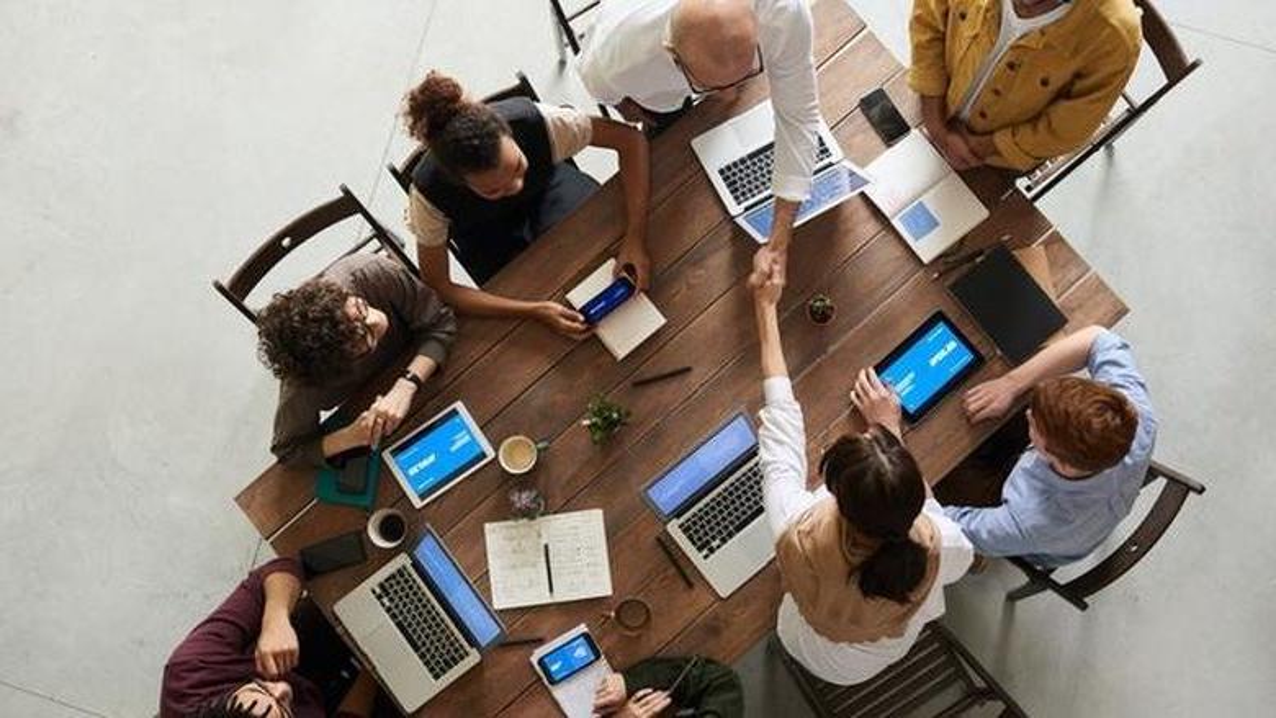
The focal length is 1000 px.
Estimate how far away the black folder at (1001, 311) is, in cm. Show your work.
Endpoints: (973, 262), (1042, 347)
True size ~ 26.8 cm
Size in pixels = sqrt((1042 - 973)**2 + (347 - 262)**2) = 109 px
Distance = focal length * true size / size in pixels = 1000 * 26.8 / 109 = 245.9 cm
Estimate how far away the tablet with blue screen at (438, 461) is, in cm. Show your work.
Endpoints: (398, 484), (480, 427)
True size ~ 24.5 cm
Size in pixels = sqrt((480 - 398)**2 + (484 - 427)**2) = 100 px
Distance = focal length * true size / size in pixels = 1000 * 24.5 / 100 = 245.0 cm
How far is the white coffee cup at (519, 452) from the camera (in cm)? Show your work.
Endpoints: (497, 448), (546, 448)
True size ~ 11.8 cm
Size in pixels = 546 - 497 = 49 px
Distance = focal length * true size / size in pixels = 1000 * 11.8 / 49 = 240.8 cm
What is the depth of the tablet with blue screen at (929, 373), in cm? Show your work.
Endpoints: (904, 417), (979, 351)
True size ~ 24.3 cm
Size in pixels = sqrt((979 - 904)**2 + (417 - 351)**2) = 100 px
Distance = focal length * true size / size in pixels = 1000 * 24.3 / 100 = 243.0 cm
